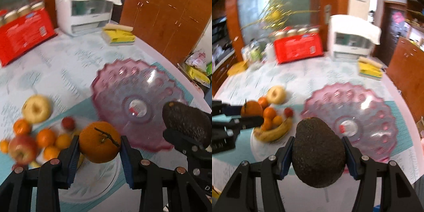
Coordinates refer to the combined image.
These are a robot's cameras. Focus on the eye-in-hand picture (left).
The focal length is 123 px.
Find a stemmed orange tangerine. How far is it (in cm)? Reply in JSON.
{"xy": [99, 142], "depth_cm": 9.6}
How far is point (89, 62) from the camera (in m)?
0.419
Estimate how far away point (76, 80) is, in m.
0.370
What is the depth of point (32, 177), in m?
0.061
